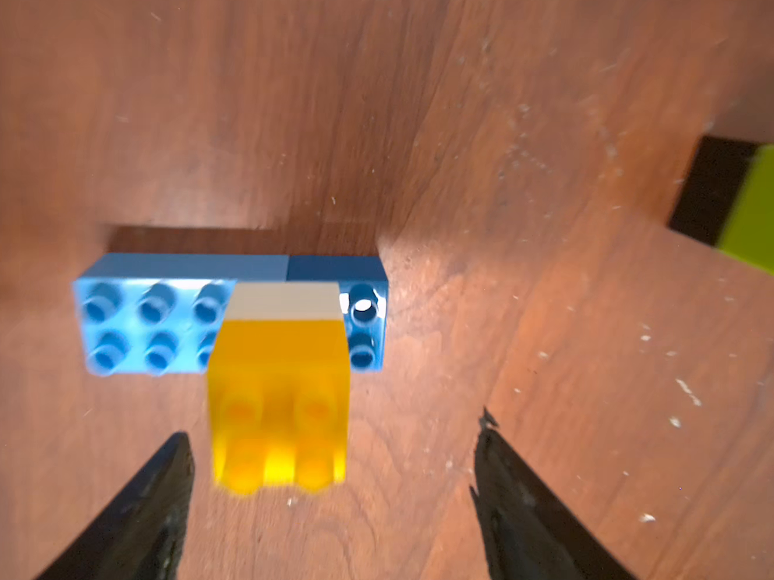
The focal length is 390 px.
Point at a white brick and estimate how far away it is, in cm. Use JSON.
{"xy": [288, 301], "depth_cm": 11.1}
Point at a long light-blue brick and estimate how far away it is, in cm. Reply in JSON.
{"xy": [153, 325], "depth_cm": 11.9}
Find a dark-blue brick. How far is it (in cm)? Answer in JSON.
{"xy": [366, 328], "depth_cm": 12.5}
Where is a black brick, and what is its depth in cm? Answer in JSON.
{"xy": [713, 190], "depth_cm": 12.7}
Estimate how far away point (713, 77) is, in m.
0.13
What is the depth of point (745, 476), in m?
0.19
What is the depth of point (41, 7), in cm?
10.7
